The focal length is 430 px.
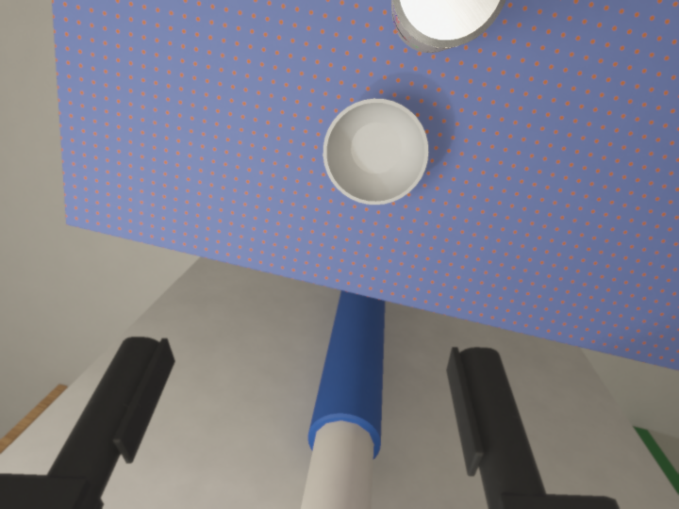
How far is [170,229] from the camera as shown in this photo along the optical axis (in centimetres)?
45.8

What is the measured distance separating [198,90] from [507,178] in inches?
11.66

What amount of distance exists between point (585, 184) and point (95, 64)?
1.515 feet

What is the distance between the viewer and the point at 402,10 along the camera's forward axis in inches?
9.78

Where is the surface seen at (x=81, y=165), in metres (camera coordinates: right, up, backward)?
(-0.263, 0.091, -0.440)

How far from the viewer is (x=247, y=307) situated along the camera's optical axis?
81.7 cm

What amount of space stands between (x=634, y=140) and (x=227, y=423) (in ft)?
1.803

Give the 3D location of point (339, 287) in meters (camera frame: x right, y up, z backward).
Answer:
(-0.001, -0.036, -0.463)

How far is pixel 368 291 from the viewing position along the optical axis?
0.461 metres

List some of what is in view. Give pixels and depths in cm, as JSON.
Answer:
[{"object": "bowl", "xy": [375, 151], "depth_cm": 39.7}]

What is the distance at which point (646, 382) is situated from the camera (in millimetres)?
1261

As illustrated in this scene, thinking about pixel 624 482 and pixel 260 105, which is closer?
pixel 260 105

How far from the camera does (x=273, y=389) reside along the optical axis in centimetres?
64.0

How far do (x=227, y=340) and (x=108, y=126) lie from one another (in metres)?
0.403

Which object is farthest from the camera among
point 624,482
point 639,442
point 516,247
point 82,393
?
point 639,442

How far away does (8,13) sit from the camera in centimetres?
105.1

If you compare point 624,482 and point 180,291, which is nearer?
point 624,482

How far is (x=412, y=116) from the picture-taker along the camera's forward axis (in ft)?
1.167
